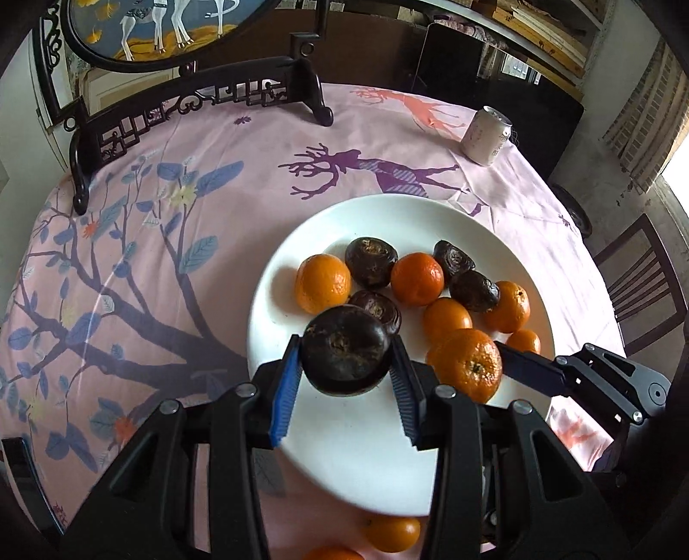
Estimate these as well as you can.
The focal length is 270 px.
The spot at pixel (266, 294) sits 16 centimeters from the camera.
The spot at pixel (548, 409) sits 15 centimeters from the camera.
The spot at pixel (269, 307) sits 16 centimeters from the camera.
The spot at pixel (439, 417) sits 7 centimeters from the camera.
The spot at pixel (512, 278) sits 22 centimeters from the camera.
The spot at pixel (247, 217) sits 23 centimeters from the camera.
